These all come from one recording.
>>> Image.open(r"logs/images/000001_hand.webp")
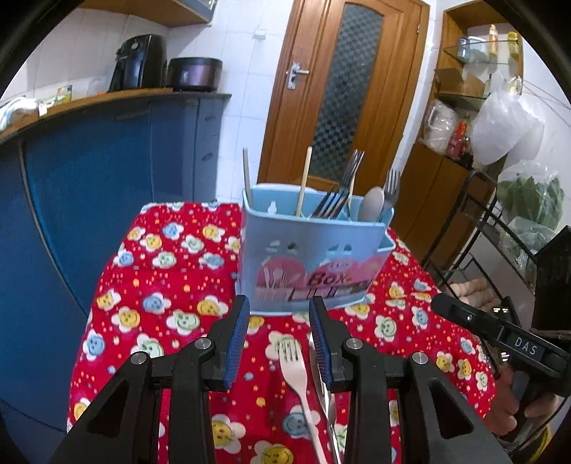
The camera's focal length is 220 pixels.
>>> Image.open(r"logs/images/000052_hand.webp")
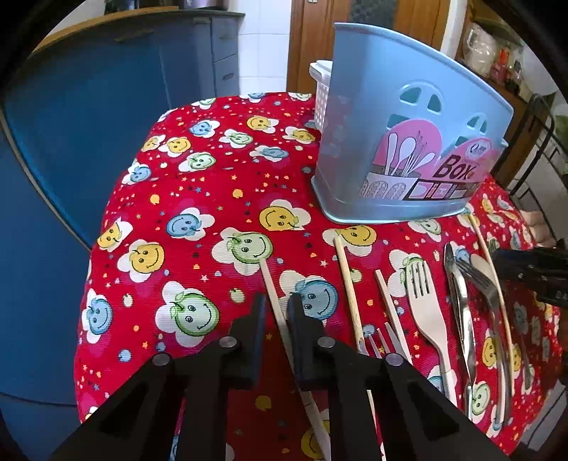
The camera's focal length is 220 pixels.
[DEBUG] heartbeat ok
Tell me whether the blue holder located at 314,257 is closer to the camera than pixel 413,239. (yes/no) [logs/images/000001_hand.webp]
yes
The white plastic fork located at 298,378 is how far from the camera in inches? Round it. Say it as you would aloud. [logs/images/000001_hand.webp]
eight inches
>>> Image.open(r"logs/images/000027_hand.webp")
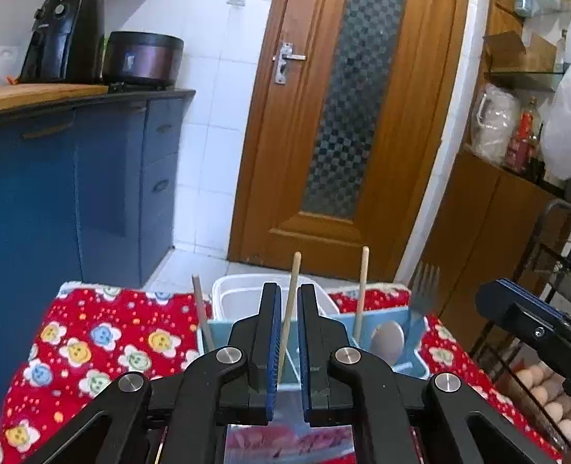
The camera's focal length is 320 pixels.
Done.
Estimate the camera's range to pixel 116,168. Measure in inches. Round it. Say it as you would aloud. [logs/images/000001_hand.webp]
eighteen inches
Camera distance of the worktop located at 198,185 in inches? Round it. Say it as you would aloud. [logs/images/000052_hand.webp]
seven inches
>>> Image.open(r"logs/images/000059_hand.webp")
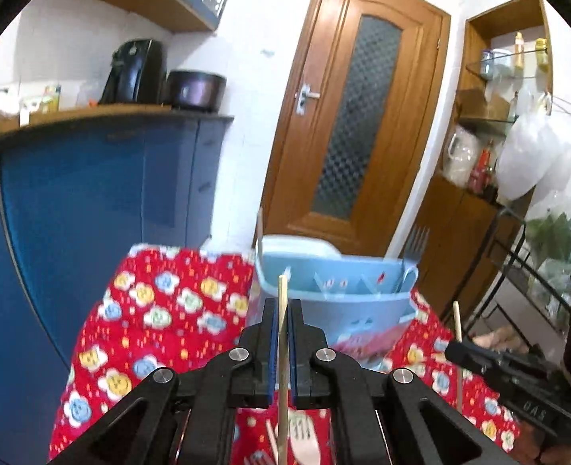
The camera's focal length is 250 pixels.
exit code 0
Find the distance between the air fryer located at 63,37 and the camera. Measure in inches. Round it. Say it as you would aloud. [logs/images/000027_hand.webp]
twenty-three inches
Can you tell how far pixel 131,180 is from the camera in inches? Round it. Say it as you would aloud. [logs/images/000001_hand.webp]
twenty-two inches
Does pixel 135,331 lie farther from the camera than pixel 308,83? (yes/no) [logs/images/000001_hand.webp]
no
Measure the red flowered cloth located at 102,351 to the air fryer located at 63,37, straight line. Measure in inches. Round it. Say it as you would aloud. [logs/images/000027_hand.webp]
thirty-two inches
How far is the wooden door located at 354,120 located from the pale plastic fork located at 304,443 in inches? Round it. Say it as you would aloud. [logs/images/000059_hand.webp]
fifty-five inches
